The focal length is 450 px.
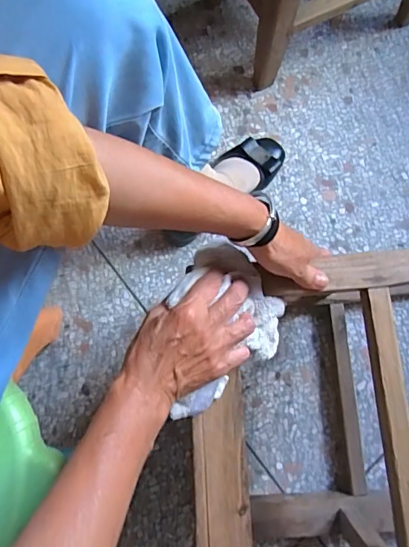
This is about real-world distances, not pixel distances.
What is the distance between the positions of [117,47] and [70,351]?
49.6 cm

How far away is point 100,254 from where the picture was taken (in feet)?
2.314

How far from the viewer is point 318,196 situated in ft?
2.342

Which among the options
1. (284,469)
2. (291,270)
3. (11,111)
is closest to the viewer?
(11,111)

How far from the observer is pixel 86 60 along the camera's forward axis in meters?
0.285

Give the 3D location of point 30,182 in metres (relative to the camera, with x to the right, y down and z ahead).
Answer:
(-0.098, -0.053, 0.257)

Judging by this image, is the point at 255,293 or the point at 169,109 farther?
the point at 255,293

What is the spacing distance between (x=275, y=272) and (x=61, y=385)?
398 mm

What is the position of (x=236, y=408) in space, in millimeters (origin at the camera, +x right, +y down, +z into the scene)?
(33, 127, 471)

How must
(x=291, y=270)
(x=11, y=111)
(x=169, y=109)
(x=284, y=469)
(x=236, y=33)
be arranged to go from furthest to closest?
(x=236, y=33), (x=284, y=469), (x=291, y=270), (x=169, y=109), (x=11, y=111)

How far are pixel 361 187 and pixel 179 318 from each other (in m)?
0.452

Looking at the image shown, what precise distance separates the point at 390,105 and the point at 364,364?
431mm

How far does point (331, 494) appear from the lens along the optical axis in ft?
2.086

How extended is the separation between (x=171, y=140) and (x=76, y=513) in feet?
0.985

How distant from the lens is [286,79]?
0.743m

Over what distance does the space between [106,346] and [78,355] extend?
41 millimetres

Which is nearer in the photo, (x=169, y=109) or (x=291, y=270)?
(x=169, y=109)

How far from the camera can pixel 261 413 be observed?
2.207ft

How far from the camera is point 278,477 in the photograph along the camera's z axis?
662 mm

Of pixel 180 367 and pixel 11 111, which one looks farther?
pixel 180 367

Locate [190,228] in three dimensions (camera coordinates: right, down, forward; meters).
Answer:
(-0.011, -0.039, 0.373)

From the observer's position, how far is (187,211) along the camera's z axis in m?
0.343

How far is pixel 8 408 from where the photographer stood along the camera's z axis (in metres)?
0.461
